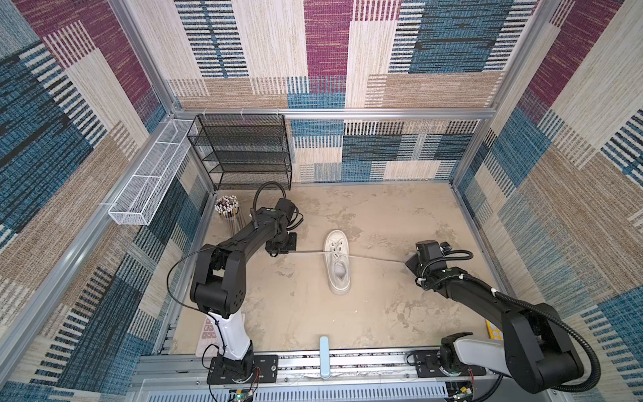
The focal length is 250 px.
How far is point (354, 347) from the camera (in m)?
0.788
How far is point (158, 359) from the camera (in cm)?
78.1
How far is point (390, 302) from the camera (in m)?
0.872
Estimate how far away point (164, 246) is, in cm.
90.3
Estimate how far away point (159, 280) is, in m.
0.866
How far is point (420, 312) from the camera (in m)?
0.853
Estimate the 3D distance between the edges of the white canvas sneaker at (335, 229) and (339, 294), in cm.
24.5
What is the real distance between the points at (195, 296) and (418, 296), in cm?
70.8
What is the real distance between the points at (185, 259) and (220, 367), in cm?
50.0
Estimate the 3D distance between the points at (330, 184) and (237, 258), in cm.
82.3
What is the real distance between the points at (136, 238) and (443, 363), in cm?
97.5
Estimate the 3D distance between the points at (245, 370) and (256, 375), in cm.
9.4
